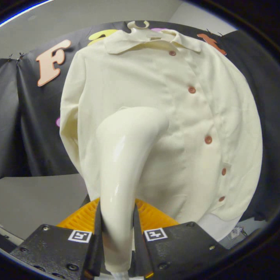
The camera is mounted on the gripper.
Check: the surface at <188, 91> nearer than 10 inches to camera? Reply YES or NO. YES.
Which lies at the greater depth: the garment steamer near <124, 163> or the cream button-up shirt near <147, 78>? The cream button-up shirt.
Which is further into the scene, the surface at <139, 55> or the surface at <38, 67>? The surface at <38, 67>.
